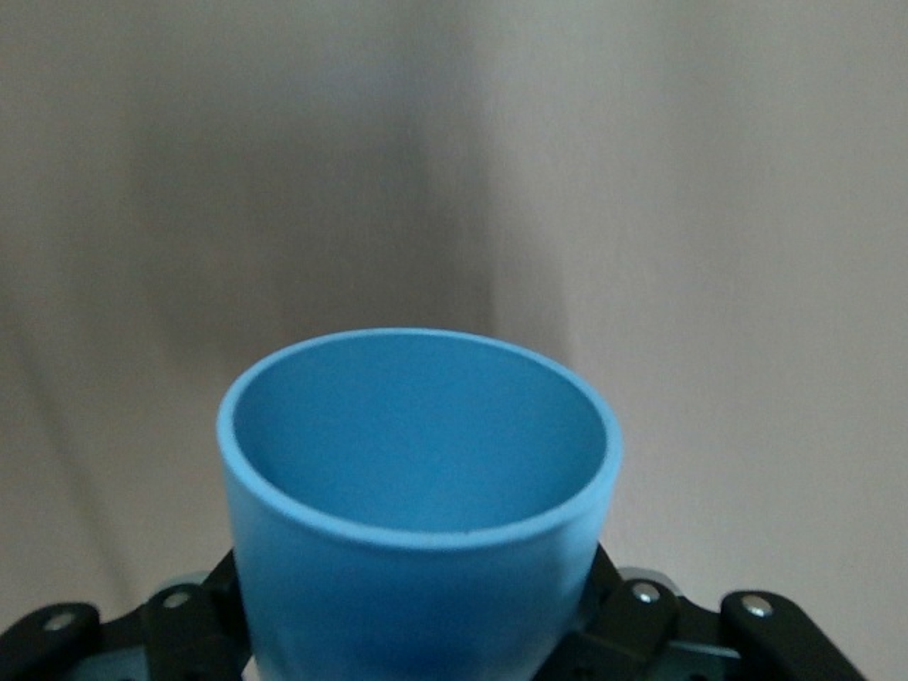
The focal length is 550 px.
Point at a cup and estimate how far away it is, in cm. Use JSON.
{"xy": [420, 475], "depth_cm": 15.8}
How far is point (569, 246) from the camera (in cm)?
20.1
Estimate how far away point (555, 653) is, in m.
0.090
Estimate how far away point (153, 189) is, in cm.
20.2
